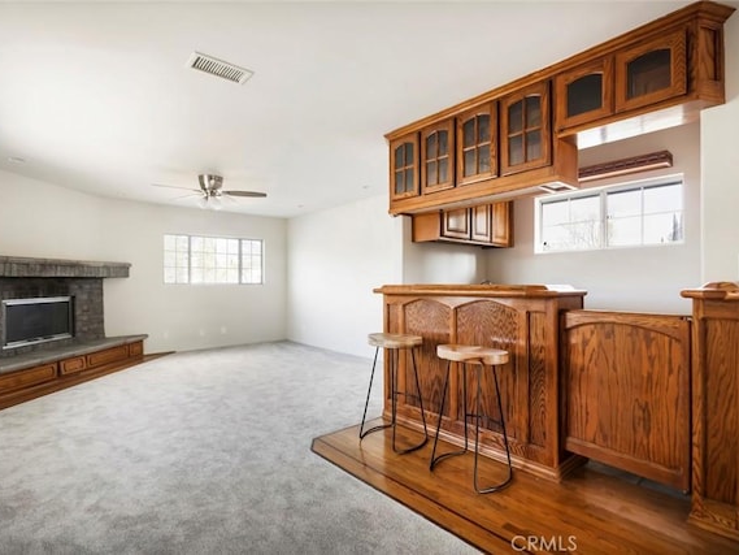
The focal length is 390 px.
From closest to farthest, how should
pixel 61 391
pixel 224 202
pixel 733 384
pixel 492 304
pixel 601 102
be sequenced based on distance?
1. pixel 733 384
2. pixel 601 102
3. pixel 492 304
4. pixel 61 391
5. pixel 224 202

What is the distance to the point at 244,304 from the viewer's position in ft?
24.0

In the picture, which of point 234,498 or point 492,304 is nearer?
point 234,498

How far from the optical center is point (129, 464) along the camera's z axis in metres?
2.53

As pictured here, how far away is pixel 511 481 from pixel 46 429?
3.61 meters

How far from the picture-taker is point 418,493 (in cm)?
219

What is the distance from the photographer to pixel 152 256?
20.5 feet

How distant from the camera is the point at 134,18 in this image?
184 cm

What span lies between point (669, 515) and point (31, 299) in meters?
6.43

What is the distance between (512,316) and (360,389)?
2.31m

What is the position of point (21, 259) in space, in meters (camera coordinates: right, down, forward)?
(-4.03, -0.21, 4.35)

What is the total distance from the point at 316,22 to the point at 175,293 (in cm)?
571

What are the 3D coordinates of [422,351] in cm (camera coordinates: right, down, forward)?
(42, 59, 311)

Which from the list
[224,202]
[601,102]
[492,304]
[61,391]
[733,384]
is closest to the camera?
[733,384]

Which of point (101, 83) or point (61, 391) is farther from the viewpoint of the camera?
point (61, 391)

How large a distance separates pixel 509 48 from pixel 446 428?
250cm

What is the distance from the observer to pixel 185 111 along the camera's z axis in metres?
2.86

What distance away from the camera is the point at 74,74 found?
7.59 feet

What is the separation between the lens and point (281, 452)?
8.92ft

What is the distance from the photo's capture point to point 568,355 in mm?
2420

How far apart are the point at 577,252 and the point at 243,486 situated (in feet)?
12.1

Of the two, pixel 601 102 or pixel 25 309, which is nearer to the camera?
pixel 601 102

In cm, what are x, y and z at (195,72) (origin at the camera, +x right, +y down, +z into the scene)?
(-106, -124, 232)
